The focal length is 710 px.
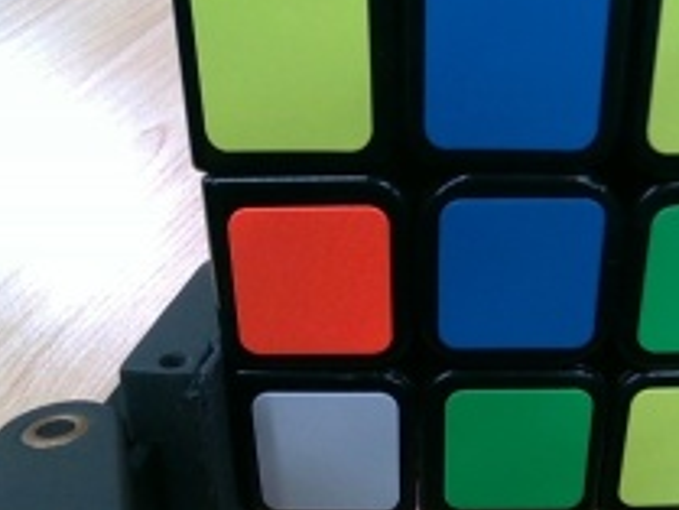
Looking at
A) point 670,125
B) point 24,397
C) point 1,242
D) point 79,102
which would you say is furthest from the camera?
point 79,102

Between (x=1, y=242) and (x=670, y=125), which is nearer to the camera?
(x=670, y=125)

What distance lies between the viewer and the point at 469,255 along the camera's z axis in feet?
0.239

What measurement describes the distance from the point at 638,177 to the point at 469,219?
0.69 inches

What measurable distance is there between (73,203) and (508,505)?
0.183 metres

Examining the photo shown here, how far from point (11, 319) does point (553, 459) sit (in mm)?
166

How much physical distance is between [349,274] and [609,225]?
0.027 m

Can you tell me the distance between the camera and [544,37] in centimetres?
6.5

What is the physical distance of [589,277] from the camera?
7.2 centimetres

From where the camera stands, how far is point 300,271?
76 mm

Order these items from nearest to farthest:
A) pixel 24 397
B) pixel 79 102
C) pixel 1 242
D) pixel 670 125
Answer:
pixel 670 125, pixel 24 397, pixel 1 242, pixel 79 102

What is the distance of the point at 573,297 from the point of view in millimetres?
73

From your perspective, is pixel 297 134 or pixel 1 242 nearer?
pixel 297 134

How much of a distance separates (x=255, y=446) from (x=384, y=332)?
2.1 centimetres

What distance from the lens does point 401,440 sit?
0.081 m

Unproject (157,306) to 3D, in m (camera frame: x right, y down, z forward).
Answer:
(-0.047, 0.014, 0.191)

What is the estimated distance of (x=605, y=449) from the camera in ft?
0.256

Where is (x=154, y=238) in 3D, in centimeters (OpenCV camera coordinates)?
(-5.2, -0.4, 20.8)

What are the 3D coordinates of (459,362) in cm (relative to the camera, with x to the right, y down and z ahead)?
(1.4, 1.2, 7.7)

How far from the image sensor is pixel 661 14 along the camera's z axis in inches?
2.46

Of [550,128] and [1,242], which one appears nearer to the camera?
[550,128]

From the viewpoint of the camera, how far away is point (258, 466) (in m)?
0.084
